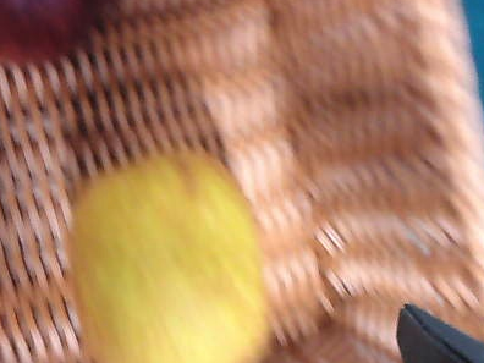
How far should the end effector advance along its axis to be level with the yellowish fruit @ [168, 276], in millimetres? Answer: Approx. 22 mm
